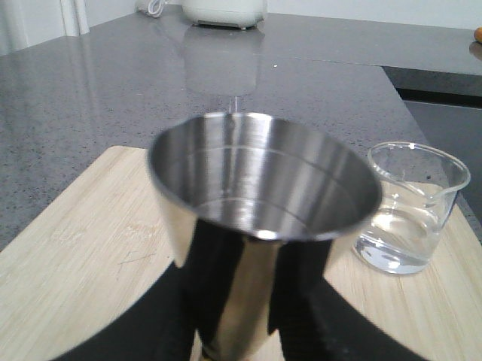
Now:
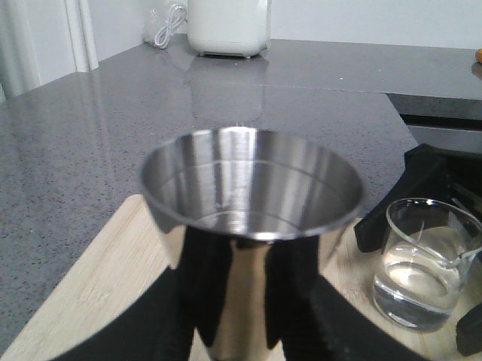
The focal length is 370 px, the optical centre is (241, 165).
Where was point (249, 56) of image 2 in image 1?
[245, 27]
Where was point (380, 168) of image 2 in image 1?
[370, 133]
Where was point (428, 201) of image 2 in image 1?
[411, 145]
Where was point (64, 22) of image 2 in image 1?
out of view
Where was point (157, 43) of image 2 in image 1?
[150, 12]
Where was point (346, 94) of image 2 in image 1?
[341, 66]
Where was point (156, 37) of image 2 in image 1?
[149, 5]
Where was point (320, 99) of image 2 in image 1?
[314, 69]
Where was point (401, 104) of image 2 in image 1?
[396, 78]
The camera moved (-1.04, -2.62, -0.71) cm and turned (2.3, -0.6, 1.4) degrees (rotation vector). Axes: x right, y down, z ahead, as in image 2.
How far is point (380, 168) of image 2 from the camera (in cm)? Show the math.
Same point in image 1: (370, 133)
Lens distortion: small
Without the rotation = (370, 133) rotated by (-2.3, 0.6, -1.4) degrees = (373, 145)
Shift in y = 145 − 168 = -23 px
Pixels from centre = 145 − 165 = -20 px
Depth = (focal length × move down − pixels from centre × move ahead) / shift = (370 × (-2.62) − (-20) × (-0.71)) / (-23) = (-969.4 − 14.2) / (-23) = -983.6 / (-23) = 42.8 cm
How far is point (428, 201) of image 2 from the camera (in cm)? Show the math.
Same point in image 1: (411, 145)
Lens distortion: small
Without the rotation = (411, 145) rotated by (-2.3, 0.6, -1.4) degrees = (415, 156)
Shift in y = 156 − 201 = -45 px
Pixels from centre = 156 − 165 = -9 px
Depth = (focal length × move down − pixels from centre × move ahead) / shift = (370 × (-2.62) − (-9) × (-0.71)) / (-45) = (-969.4 − 6.39) / (-45) = -975.79 / (-45) = 21.7 cm
